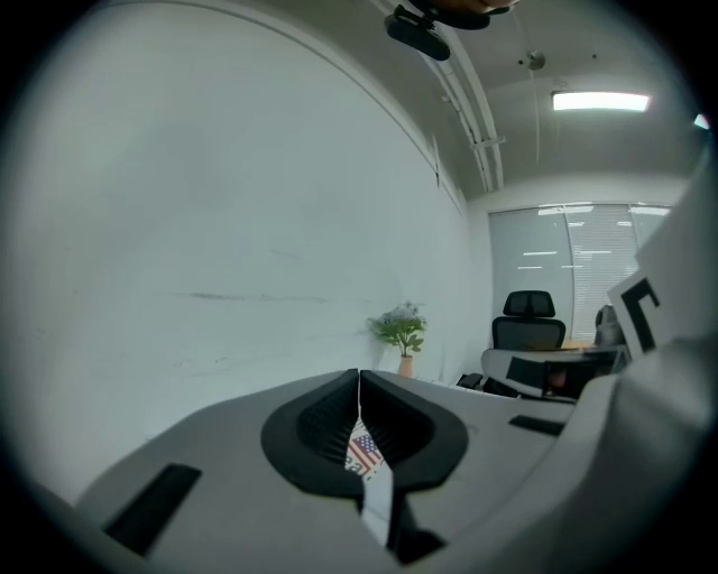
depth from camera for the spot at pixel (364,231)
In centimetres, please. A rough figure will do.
60
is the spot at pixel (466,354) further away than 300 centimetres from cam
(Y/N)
N
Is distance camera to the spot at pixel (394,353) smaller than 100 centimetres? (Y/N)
Y
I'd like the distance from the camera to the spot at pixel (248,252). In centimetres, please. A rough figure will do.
34
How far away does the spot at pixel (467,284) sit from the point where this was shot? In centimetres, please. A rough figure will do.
197
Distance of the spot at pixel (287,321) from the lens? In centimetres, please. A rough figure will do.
40
